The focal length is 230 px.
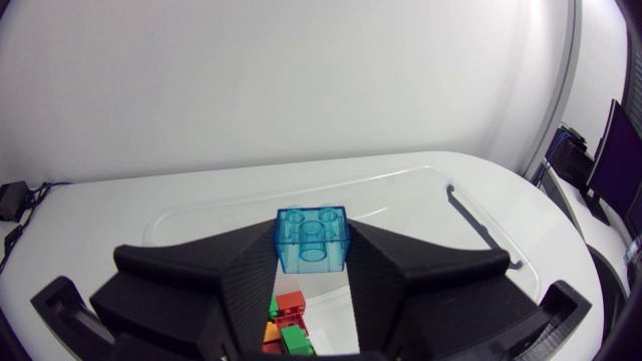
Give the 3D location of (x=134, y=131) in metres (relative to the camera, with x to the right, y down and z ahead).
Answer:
(-0.430, -0.077, 0.428)

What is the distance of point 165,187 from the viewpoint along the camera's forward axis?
0.46 metres

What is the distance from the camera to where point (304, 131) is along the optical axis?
53.8 centimetres

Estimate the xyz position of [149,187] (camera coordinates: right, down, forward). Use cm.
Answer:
(-40.1, 5.8, 46.0)

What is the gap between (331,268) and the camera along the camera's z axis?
0.10 metres

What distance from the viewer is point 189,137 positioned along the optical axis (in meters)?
0.47

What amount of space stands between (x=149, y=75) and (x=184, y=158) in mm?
219

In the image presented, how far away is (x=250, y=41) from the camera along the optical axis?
1.369 feet

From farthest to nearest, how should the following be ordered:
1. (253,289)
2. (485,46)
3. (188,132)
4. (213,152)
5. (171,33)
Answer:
(485,46)
(213,152)
(188,132)
(171,33)
(253,289)

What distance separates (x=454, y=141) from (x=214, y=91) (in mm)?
749

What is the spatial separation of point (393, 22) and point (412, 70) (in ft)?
0.46

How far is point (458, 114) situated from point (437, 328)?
0.79 m

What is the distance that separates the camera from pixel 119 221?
372 millimetres

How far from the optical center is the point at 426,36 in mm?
495

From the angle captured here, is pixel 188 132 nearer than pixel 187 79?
No

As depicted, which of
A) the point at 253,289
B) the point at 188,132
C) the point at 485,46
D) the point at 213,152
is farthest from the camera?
the point at 485,46

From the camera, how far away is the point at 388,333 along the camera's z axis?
43 mm

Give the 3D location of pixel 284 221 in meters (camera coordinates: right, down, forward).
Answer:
(-0.012, 0.026, 0.100)

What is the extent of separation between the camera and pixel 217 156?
512mm

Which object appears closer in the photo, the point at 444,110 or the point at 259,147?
the point at 259,147

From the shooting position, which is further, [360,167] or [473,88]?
[473,88]

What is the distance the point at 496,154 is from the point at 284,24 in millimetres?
999

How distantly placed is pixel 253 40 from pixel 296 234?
448 mm
